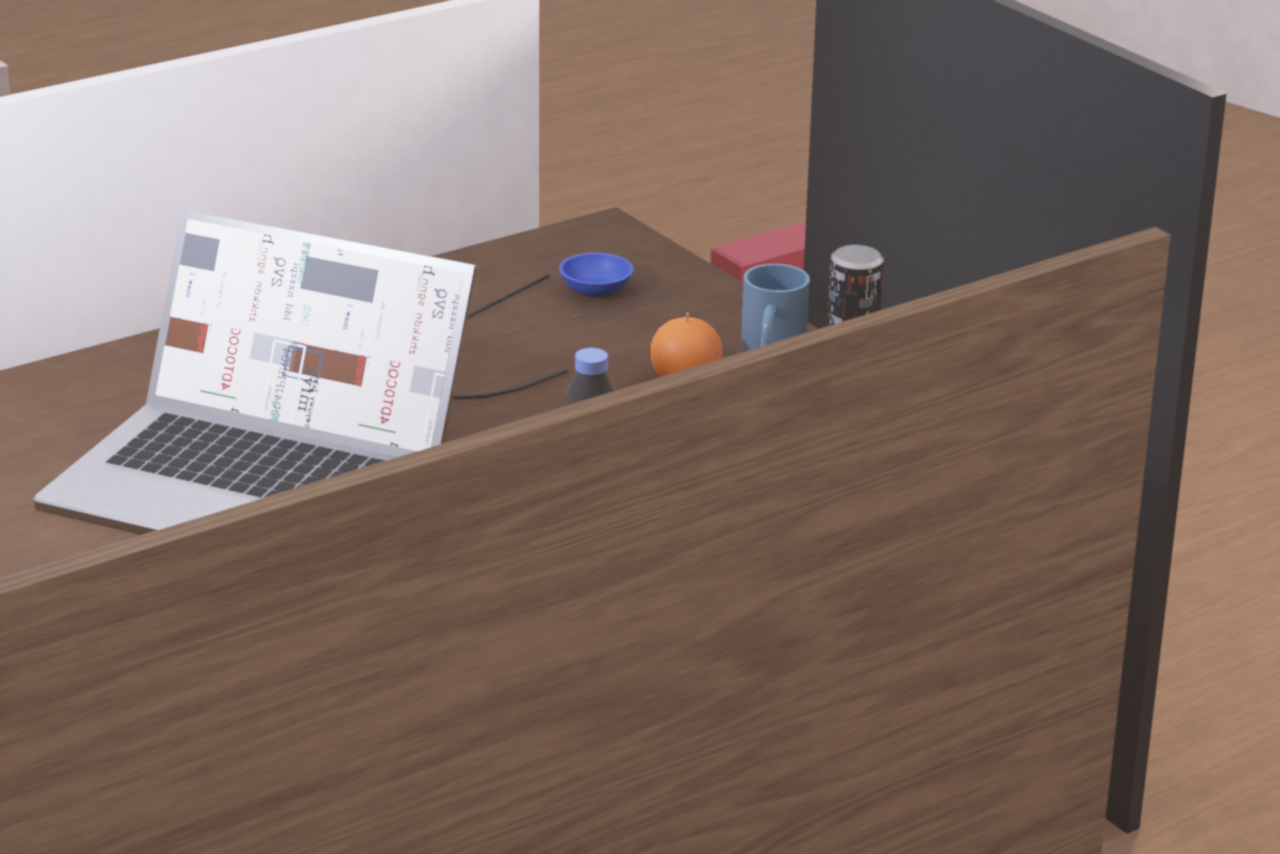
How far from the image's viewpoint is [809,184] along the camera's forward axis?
357.9cm

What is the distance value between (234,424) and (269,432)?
0.04 m

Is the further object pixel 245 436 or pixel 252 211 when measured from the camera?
pixel 252 211

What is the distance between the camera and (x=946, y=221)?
3.38 metres

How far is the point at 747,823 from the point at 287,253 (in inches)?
28.60

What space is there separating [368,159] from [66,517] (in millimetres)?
791

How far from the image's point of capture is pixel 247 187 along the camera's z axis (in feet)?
10.89

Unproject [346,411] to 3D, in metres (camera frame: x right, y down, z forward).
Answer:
(-0.285, -0.015, 2.859)

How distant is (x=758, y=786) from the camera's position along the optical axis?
103.65 inches

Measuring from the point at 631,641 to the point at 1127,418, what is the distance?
56.0 centimetres

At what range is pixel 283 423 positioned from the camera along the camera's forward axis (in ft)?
9.45

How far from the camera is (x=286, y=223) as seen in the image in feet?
11.05

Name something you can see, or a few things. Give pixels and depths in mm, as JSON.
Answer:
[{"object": "mug", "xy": [773, 304], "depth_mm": 2978}, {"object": "laptop", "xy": [275, 374], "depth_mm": 2884}]

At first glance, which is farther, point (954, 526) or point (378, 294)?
point (378, 294)

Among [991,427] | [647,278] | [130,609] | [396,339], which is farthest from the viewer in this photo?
[647,278]

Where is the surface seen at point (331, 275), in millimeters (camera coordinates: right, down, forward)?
(-300, -147, 2867)

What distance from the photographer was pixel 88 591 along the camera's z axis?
6.961ft

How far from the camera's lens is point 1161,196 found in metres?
3.07
